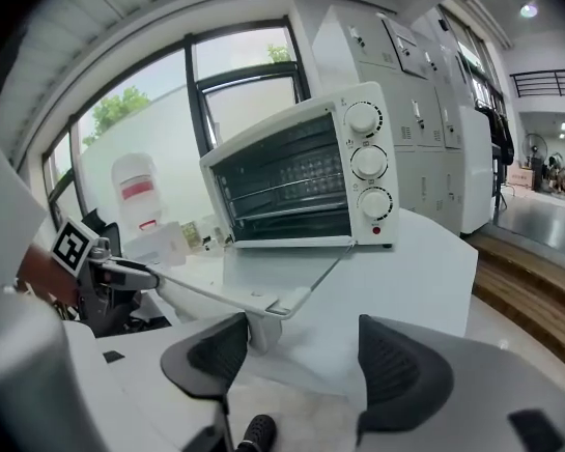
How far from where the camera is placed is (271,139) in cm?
29.7

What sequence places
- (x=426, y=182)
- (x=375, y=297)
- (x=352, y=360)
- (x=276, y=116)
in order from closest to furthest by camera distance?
1. (x=352, y=360)
2. (x=375, y=297)
3. (x=276, y=116)
4. (x=426, y=182)

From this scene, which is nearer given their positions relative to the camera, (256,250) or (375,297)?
(375,297)

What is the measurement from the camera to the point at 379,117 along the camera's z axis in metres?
0.169

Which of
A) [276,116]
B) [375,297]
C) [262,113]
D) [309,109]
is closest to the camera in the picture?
[375,297]

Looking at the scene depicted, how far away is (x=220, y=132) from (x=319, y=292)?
1578 millimetres

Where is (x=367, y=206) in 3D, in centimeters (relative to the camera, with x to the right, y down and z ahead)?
(12.6, -3.0, 21.4)

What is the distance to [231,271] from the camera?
34.9 centimetres

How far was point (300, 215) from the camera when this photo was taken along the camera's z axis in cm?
34.2

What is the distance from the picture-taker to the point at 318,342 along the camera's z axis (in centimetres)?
13.2

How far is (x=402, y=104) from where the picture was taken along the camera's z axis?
565 mm

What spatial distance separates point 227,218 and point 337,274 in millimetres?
325

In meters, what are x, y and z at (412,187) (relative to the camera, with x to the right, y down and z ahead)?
(0.700, -0.228, 0.687)

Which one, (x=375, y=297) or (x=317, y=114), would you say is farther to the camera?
(x=317, y=114)

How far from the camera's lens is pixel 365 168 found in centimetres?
19.5

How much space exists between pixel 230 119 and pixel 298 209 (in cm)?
141.5

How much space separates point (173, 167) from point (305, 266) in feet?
5.007

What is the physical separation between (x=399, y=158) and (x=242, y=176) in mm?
756

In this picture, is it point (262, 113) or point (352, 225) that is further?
point (262, 113)

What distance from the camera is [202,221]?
1.400 metres

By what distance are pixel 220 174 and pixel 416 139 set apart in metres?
0.958

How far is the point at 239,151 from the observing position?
335 millimetres

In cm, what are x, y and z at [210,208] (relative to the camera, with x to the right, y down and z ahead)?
(-64.0, -15.6, 136.8)
